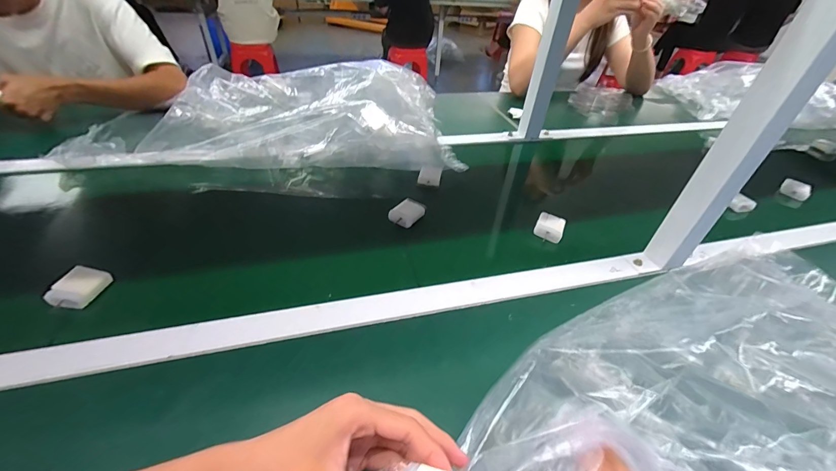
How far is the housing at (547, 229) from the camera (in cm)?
59.5
